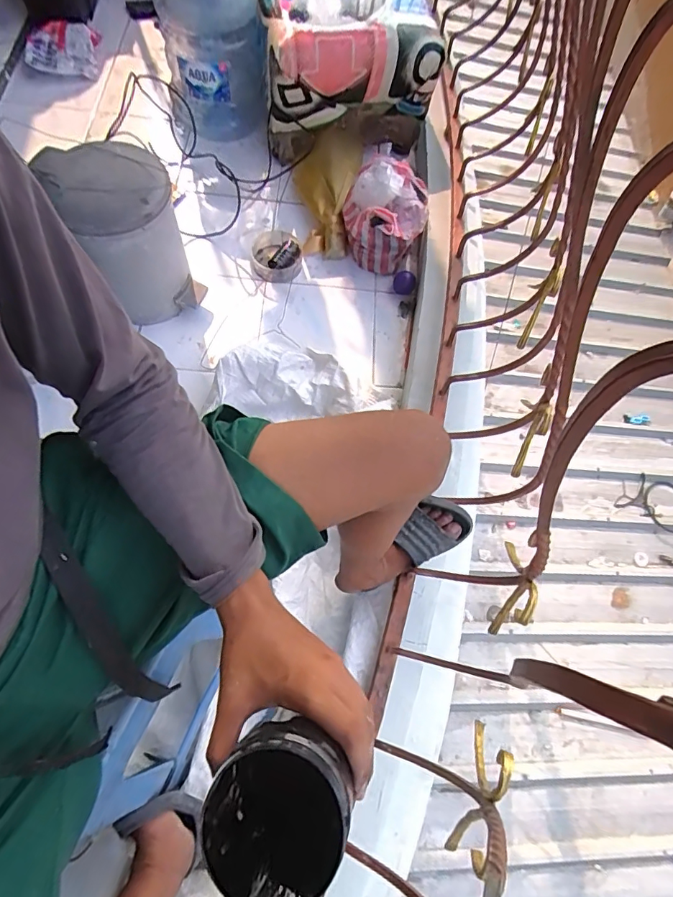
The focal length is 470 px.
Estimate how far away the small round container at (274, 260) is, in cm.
130.6
